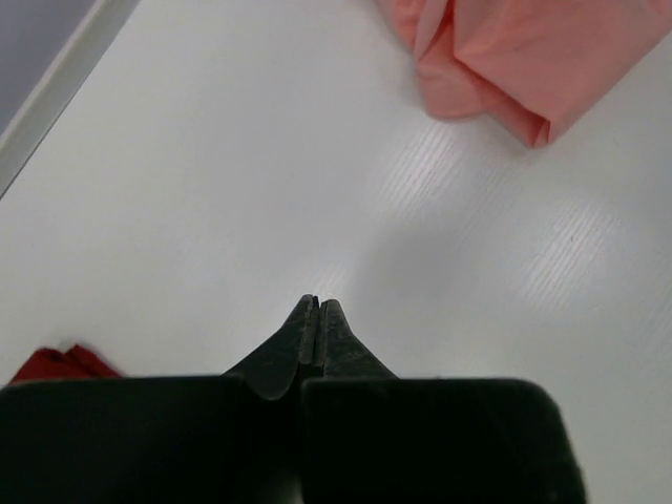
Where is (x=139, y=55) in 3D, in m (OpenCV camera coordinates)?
(-0.177, -0.179, 0.359)

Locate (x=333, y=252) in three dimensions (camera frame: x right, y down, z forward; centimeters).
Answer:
(-0.5, -0.4, 33.9)

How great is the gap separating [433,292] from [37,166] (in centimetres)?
36.2

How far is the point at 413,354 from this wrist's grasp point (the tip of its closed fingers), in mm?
202

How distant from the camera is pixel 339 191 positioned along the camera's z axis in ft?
1.118

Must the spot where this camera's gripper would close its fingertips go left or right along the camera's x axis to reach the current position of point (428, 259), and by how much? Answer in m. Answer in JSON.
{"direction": "right", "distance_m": 0.079}

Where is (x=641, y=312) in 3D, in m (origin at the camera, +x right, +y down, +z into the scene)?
(0.238, 0.043, 0.320)

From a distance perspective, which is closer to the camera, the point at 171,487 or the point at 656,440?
the point at 171,487

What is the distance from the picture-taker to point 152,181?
1.156 ft

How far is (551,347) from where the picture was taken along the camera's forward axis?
32.3 cm

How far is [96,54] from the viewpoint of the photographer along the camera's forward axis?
0.365 meters

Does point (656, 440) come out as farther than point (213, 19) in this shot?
No

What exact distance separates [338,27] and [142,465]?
382 millimetres

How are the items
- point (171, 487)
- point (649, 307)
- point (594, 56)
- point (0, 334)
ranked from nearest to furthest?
point (171, 487) → point (594, 56) → point (649, 307) → point (0, 334)

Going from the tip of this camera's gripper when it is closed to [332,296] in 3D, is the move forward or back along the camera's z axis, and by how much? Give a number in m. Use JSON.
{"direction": "forward", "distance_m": 0.188}

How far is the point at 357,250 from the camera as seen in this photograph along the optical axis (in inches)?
13.28

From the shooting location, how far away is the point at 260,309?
340 mm

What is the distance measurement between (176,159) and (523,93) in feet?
0.924

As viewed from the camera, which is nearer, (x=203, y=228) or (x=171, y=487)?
(x=171, y=487)

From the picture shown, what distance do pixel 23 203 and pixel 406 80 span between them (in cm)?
35.1

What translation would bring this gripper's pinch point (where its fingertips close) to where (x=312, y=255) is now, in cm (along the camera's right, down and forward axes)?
(-1.6, -1.8, 19.0)

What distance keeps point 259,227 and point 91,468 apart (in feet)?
1.051

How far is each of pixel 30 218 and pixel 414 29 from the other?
0.367 meters

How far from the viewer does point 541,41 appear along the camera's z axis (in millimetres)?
306

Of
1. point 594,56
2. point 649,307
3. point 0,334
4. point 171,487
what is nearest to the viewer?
point 171,487

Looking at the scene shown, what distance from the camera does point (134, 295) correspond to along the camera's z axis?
348mm

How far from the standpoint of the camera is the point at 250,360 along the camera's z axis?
0.088 metres
